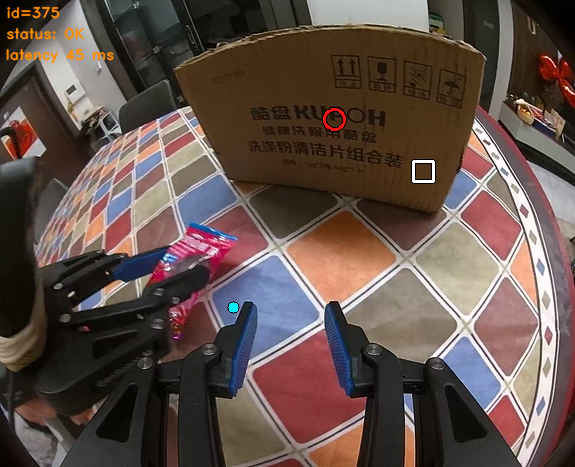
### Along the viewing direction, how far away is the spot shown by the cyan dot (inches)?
approx. 6.7 in

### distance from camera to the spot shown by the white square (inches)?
approx. 5.4 in

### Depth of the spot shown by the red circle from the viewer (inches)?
approx. 5.2 in

